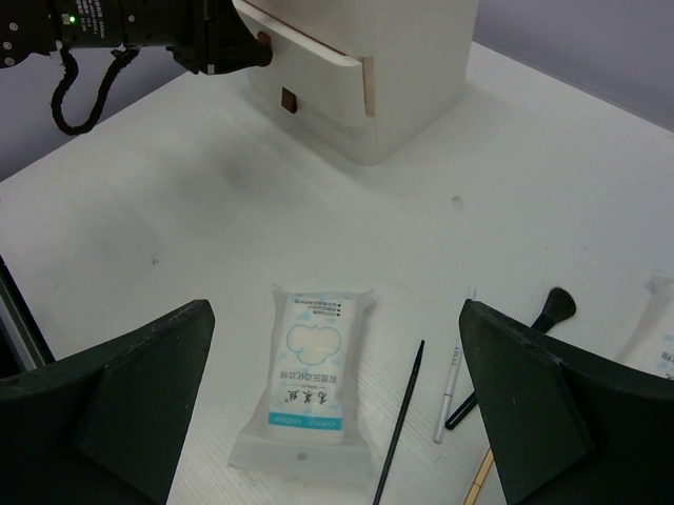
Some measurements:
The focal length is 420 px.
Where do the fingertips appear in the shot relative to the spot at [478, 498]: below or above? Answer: above
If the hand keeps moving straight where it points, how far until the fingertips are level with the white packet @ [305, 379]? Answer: 6.4 cm
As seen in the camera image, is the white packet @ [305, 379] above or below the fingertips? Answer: below
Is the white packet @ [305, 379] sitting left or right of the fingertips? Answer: left
